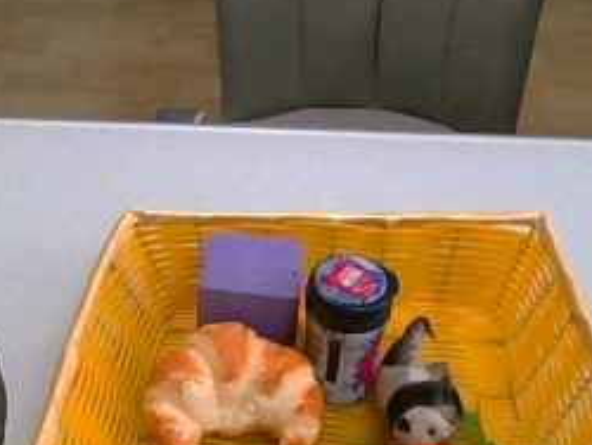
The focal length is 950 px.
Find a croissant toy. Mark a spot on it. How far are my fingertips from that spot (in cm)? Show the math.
Where the fingertips would meet: at (370, 384), depth ≈ 10.2 cm
Croissant toy: at (228, 384), depth ≈ 50.9 cm
Ahead = object depth − fingertip depth = 50.9 − 10.2 = 40.7 cm
Right of the fingertips ≈ -4.1 cm
Down from the fingertips ≈ 8.6 cm
Distance = √(ahead² + right² + down²) = √(40.7² + (-4.1)² + 8.6²) = 41.8 cm
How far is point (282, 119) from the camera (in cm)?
138.4
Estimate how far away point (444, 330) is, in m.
0.606
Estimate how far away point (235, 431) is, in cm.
51.8
